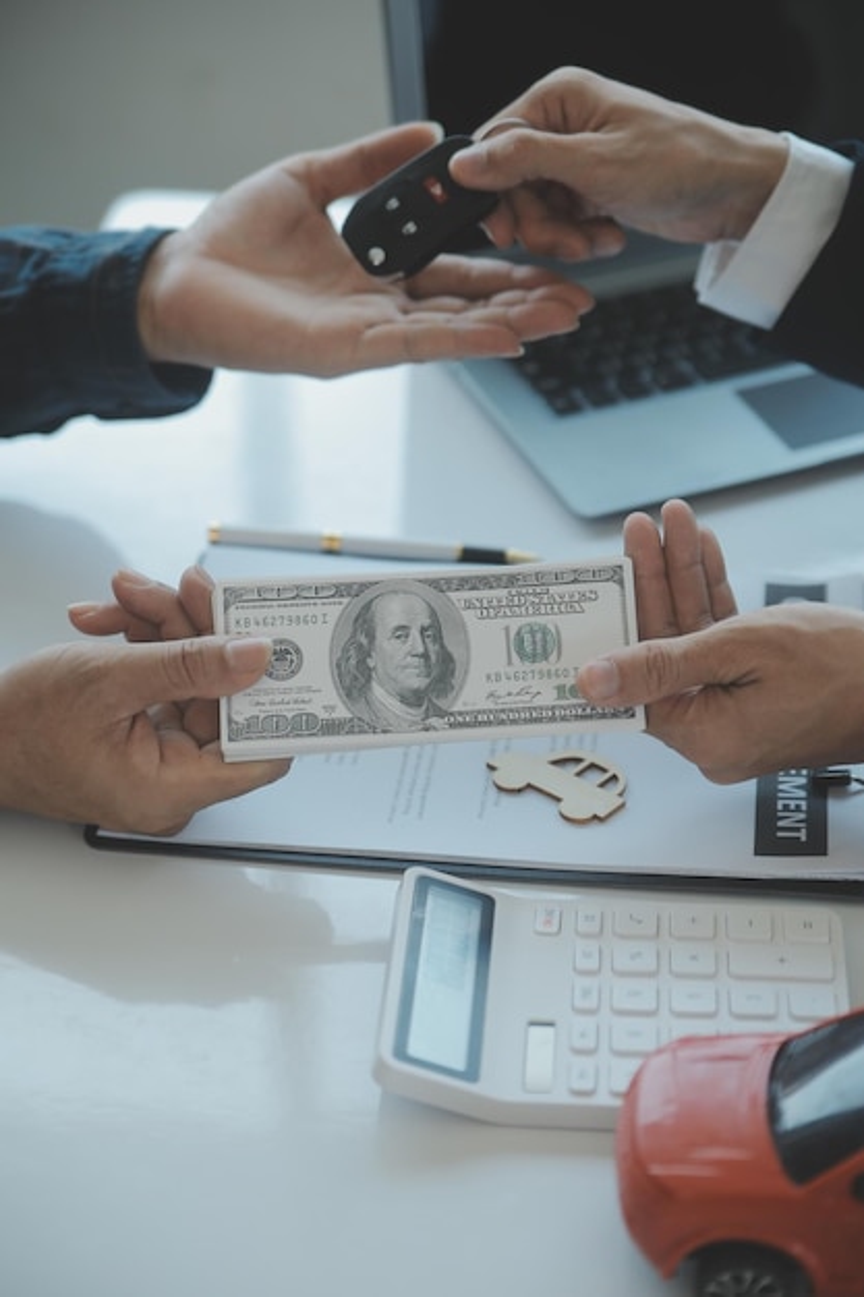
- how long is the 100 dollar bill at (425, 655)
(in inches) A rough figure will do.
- 6 inches.
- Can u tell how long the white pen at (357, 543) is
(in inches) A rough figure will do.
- 6 inches.
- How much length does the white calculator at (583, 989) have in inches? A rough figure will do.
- 6 inches.
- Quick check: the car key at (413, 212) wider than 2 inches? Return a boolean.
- False
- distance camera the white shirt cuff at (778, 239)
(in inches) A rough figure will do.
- 42 inches.
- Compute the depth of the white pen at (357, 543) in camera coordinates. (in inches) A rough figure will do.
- 42 inches.
